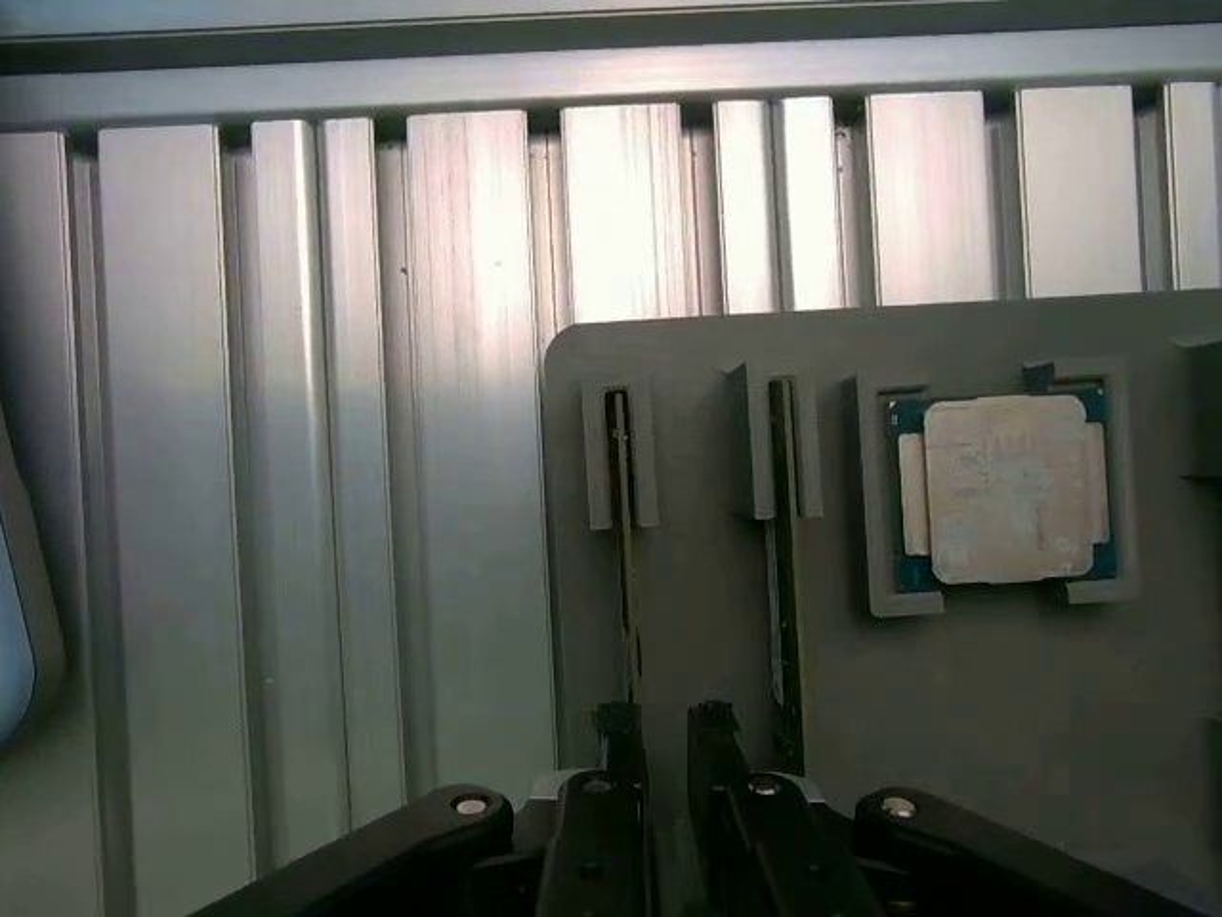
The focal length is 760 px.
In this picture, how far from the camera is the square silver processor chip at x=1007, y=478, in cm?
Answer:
17.4 centimeters.
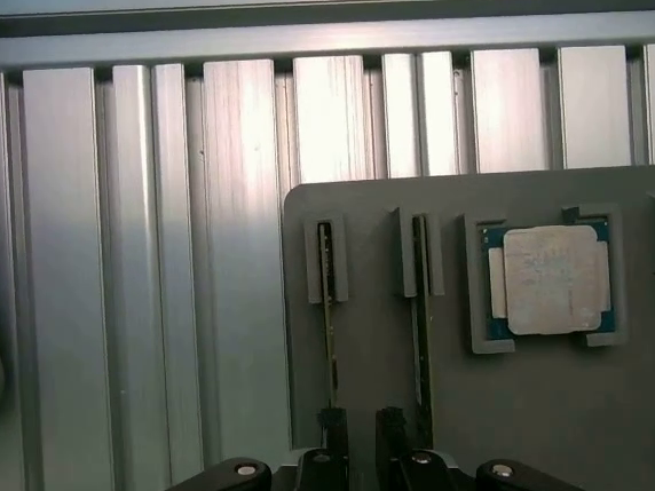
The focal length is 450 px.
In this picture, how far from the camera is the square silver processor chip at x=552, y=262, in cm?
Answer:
18.0 centimeters.
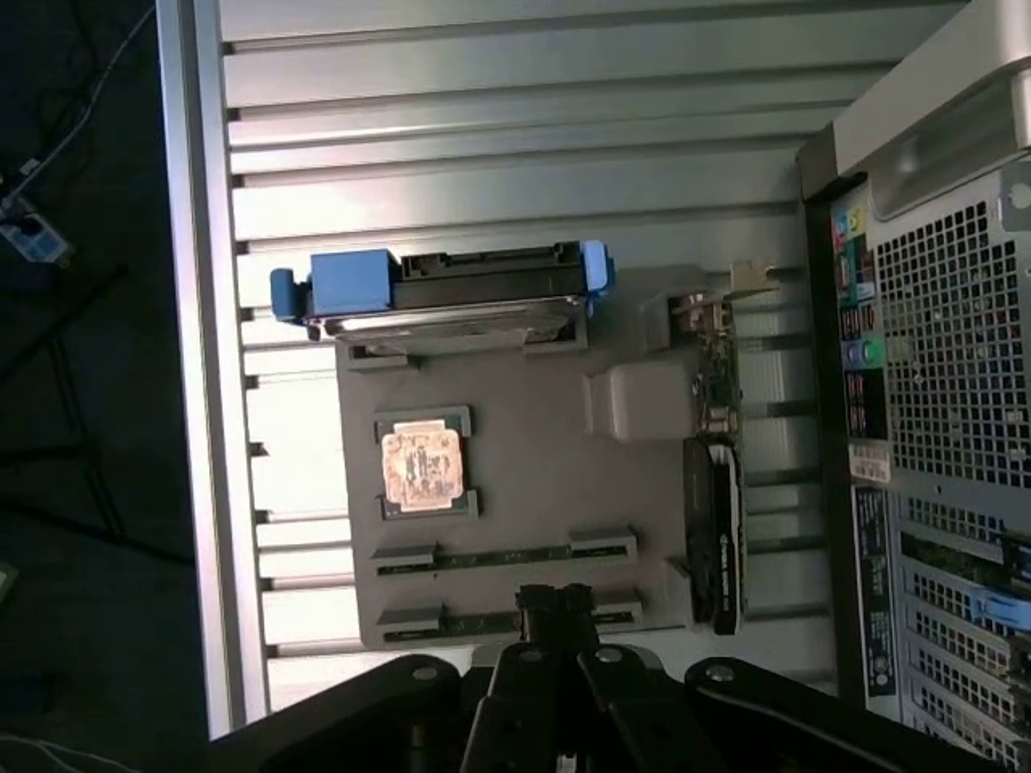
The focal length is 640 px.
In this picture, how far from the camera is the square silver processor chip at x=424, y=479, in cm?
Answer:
35.0 centimeters.
